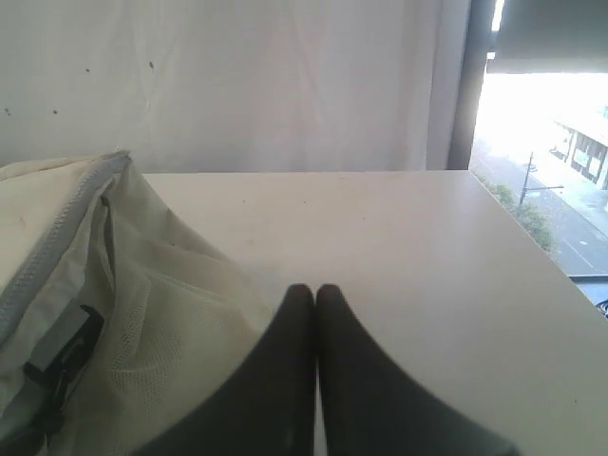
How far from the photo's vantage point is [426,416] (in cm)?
6.4

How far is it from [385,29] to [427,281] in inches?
16.67

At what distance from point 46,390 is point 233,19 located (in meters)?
0.581

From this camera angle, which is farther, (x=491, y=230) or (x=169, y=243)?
(x=491, y=230)

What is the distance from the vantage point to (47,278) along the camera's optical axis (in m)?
0.272

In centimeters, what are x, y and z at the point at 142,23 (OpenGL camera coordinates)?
(-23.6, 27.1, -69.7)

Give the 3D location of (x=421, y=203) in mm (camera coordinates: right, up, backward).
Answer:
(166, 5, -660)

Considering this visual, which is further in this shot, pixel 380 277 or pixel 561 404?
pixel 380 277

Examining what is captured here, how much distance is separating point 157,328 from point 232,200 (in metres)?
0.349

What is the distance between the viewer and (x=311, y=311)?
0.101 m

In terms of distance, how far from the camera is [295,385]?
75 millimetres

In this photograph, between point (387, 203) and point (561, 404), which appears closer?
point (561, 404)

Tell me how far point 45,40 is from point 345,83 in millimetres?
455

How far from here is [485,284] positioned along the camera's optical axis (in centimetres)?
47.9

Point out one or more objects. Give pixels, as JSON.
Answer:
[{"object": "window", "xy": [541, 143]}]

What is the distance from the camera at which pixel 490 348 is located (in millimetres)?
395

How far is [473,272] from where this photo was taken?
499mm

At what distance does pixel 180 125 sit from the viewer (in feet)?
2.513
